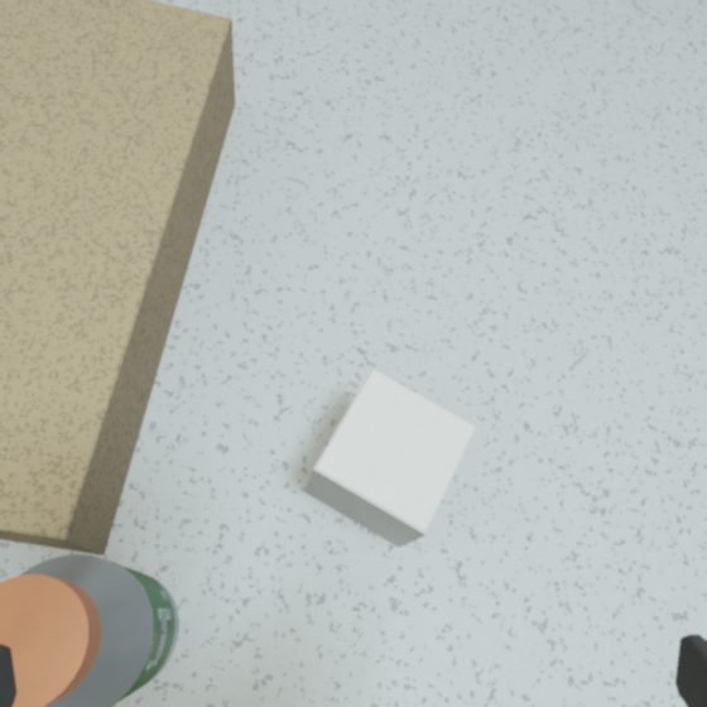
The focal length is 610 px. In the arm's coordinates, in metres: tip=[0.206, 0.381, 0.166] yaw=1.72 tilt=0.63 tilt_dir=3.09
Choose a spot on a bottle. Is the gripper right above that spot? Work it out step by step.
Bottle: at (85, 631)
Going straight down, the gripper lands at: (290, 633)
Offset right in the picture ≈ -0.054 m
Offset up in the picture ≈ 0.004 m
Picture right, in the arm's axes = (cos(yaw), sin(yaw)) = (cos(1.72), sin(1.72)) = (-0.149, 0.989)
Picture up, in the arm's axes = (-sin(yaw), cos(yaw)) = (-0.989, -0.149)
Move = offset right · picture right + offset up · picture up = -0.054 · (-0.149, 0.989) + 0.004 · (-0.989, -0.149) = (0.004, -0.054) m
Target = tip + move = (0.206, 0.381) + (0.004, -0.054) = (0.210, 0.327) m
Length of the move = √(0.004² + (-0.054)²) = 0.054 m
Lined up (within 0.02 m)? 0.054 ≥ 0.02, so no
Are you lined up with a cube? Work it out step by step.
Cube: at (390, 460)
Going straight down, the gripper lands at: (290, 633)
Offset right in the picture ≈ 0.036 m
Offset up in the picture ≈ 0.062 m
Picture right, in the arm's axes = (cos(yaw), sin(yaw)) = (cos(1.72), sin(1.72)) = (-0.149, 0.989)
Picture up, in the arm's axes = (-sin(yaw), cos(yaw)) = (-0.989, -0.149)
Move = offset right · picture right + offset up · picture up = 0.036 · (-0.149, 0.989) + 0.062 · (-0.989, -0.149) = (-0.067, 0.026) m
Target = tip + move = (0.206, 0.381) + (-0.067, 0.026) = (0.139, 0.407) m
Length of the move = √((-0.067)² + 0.026²) = 0.072 m
Lined up (within 0.02 m)? 0.072 ≥ 0.02, so no
